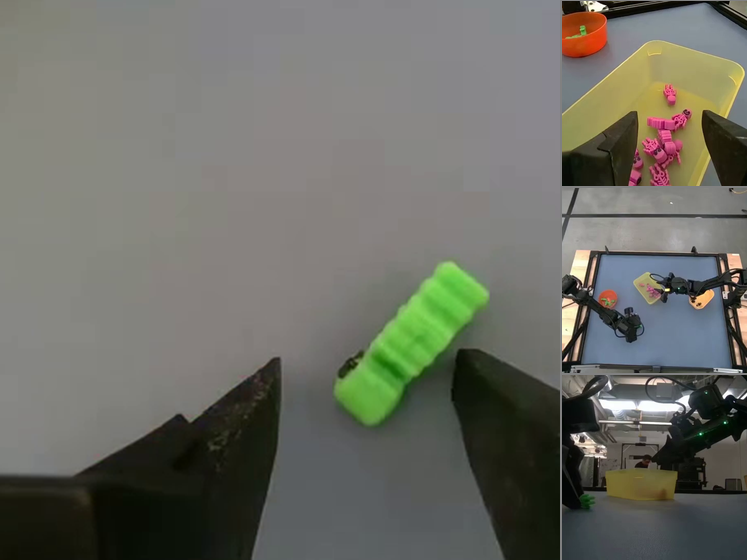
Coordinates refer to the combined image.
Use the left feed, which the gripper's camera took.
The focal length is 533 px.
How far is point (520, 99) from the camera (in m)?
0.12
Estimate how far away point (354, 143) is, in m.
0.12
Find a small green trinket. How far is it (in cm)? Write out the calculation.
Location: (413, 343)
Edge pixels: (349, 412), (471, 277)
Size in pixels = √((471 - 349)² + (412 - 277)²) = 182 px
Physical size ≈ 3.5 cm
Distance = focal length · physical size / size in pixels = 533 · 3.5 / 182 = 10.2 cm
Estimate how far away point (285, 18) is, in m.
0.13
